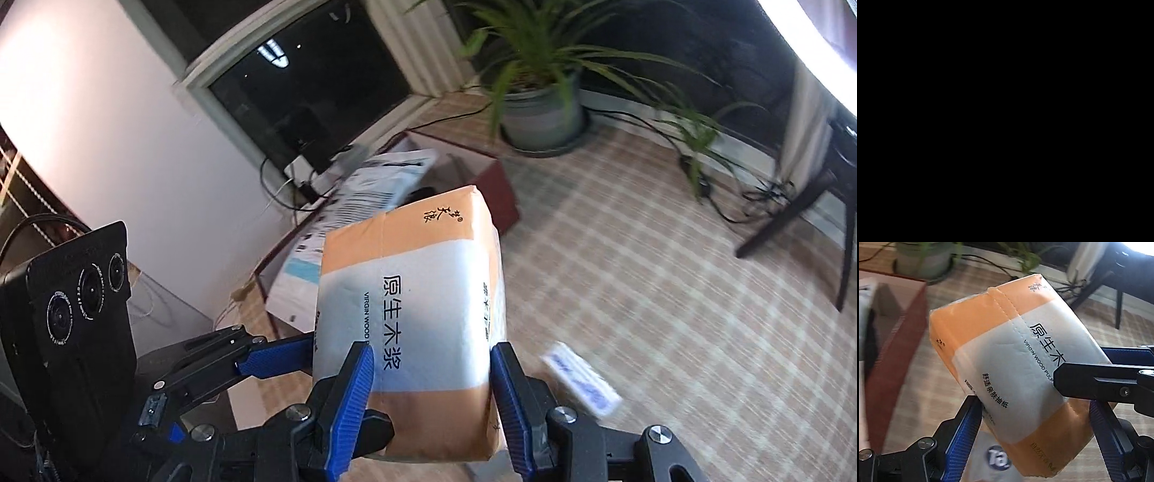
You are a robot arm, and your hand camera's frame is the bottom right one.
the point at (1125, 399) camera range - 4 in
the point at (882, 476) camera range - 3 in
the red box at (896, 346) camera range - 10 in
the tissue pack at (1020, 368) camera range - 5 in
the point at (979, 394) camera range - 4 in
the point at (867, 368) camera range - 8 in
